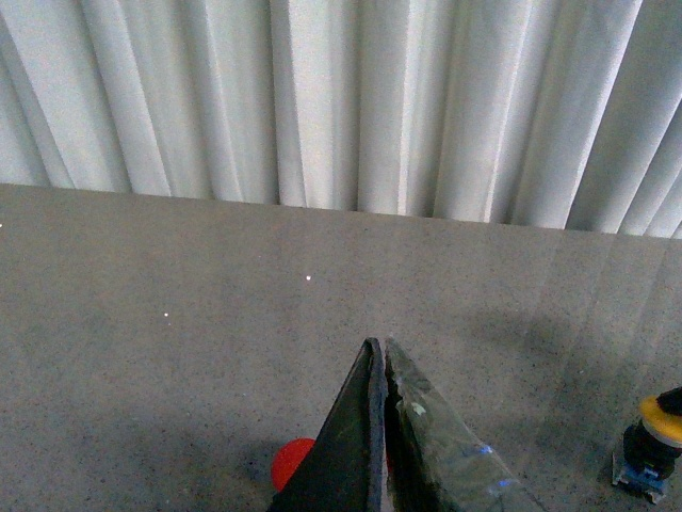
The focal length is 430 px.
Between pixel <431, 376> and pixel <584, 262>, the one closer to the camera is pixel <431, 376>.
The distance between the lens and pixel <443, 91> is 0.61 m.
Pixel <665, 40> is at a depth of 0.51 m.
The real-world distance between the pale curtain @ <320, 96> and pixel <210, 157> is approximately 0.21 m.
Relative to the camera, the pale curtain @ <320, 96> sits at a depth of 0.61 m.
